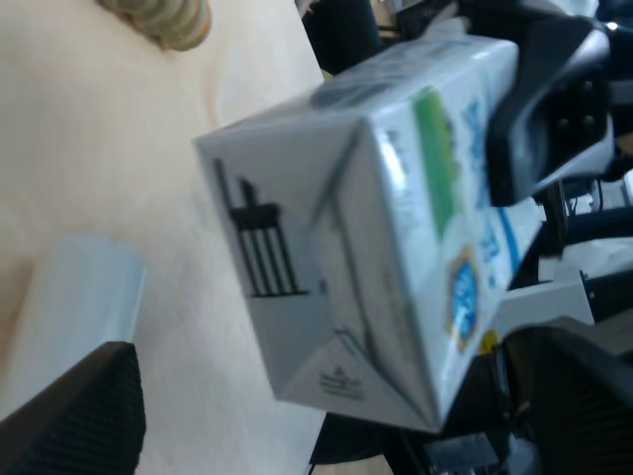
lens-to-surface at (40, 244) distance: 29.2 cm.
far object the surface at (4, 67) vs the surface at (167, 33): The surface at (167, 33).
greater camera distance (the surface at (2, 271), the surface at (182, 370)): The surface at (2, 271).
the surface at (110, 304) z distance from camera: 25.7 cm.
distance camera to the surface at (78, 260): 25.7 cm.
